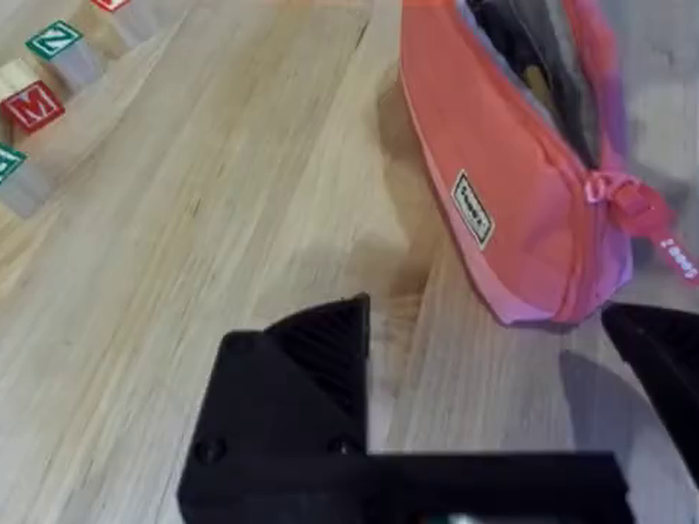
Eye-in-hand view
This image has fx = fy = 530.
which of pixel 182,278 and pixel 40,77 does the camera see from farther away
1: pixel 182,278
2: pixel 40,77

2

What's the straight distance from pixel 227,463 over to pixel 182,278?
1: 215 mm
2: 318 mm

1

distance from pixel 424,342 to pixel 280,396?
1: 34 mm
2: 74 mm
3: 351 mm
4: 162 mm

4

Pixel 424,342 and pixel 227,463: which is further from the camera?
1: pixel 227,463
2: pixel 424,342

2

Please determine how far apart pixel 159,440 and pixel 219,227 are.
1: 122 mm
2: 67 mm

1

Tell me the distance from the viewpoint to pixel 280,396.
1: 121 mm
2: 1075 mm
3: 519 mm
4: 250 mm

1

